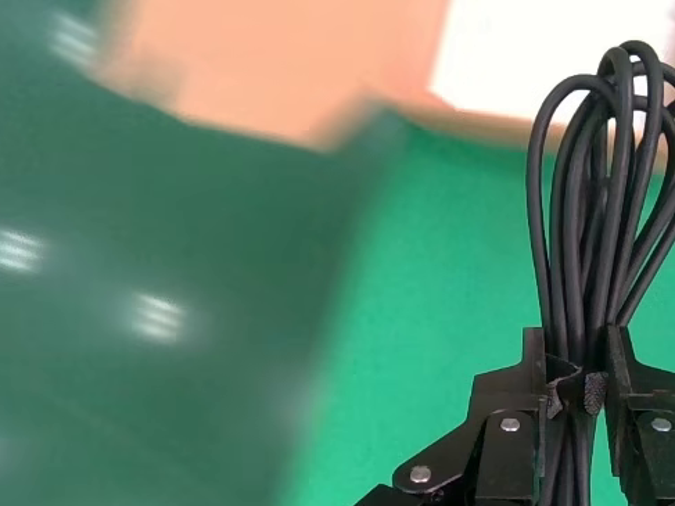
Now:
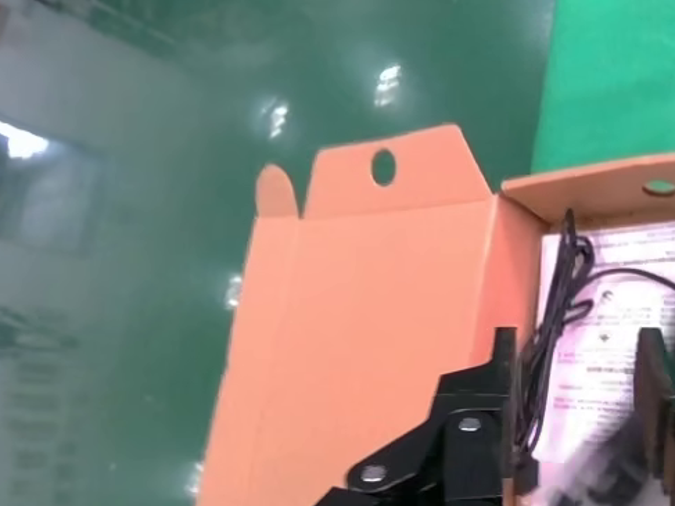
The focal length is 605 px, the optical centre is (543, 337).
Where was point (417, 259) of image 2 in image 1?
out of view
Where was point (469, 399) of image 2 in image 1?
on the gripper
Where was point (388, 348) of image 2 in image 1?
out of view
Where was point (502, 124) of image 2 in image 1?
out of view
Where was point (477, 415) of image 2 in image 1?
on the gripper
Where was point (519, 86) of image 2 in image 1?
out of view
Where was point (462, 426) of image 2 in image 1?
on the gripper
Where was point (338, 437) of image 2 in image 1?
out of view
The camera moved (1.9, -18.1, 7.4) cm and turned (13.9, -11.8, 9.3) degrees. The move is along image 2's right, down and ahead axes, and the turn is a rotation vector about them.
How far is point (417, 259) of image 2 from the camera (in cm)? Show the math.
Same point in image 1: out of view, so can't triangulate
Depth by eye ≈ 36.5 cm
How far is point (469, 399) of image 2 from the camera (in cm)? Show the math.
Same point in image 1: it moves with the camera, so can't triangulate
Depth by eye ≈ 13.1 cm
